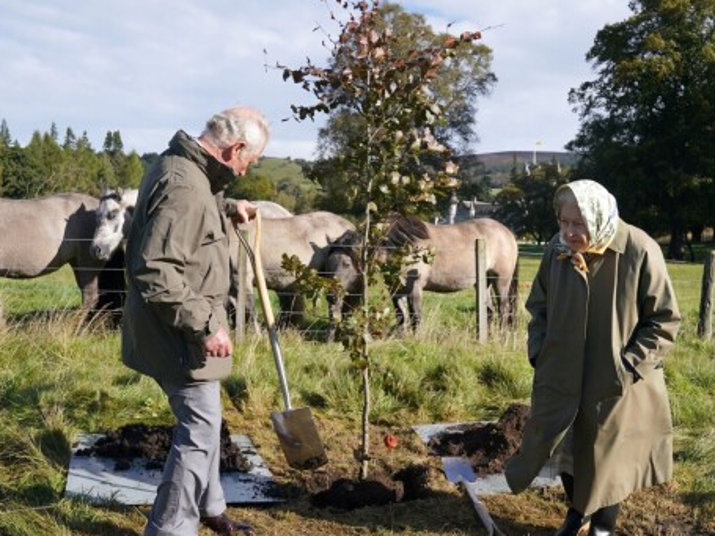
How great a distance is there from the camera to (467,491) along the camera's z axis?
4773 millimetres

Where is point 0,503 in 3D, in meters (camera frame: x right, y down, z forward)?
(-1.88, 1.25, 4.49)

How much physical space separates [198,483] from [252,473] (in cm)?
130

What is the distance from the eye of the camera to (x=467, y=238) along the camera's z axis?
11.4m

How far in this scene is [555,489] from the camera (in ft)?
16.6

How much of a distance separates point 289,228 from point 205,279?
7121mm

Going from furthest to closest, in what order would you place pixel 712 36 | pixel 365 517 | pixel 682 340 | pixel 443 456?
pixel 712 36 > pixel 682 340 > pixel 443 456 > pixel 365 517

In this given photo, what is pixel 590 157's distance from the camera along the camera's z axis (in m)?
36.9

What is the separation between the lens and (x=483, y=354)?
8.11 meters

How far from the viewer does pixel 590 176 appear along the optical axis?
3410cm

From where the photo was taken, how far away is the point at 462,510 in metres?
4.68

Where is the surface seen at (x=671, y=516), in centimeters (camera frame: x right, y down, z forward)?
(179, 141, 463)

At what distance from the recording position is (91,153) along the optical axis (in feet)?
225

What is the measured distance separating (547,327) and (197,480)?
185 cm

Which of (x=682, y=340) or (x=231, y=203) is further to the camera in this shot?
(x=682, y=340)

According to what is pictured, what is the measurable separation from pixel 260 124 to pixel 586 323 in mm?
1806

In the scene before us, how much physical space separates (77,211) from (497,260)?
5.45 metres

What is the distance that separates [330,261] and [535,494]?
5.87m

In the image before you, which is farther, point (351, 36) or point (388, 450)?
point (388, 450)

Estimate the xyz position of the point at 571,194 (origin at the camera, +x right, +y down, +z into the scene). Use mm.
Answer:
(988, -341, 3824)

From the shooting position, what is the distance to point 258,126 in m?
3.95

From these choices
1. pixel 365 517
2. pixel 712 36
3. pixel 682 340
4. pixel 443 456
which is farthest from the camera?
pixel 712 36

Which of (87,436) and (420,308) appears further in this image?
(420,308)
